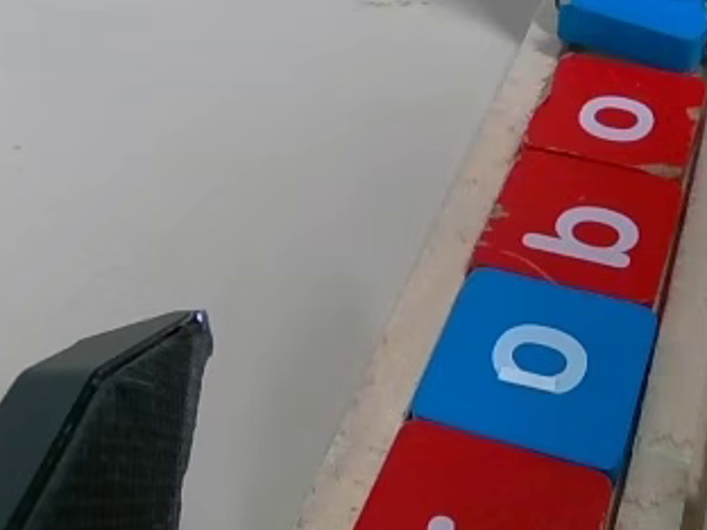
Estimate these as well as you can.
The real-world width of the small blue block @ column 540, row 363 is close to 0.031 metres.
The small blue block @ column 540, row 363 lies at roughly 0.133 metres from the camera.
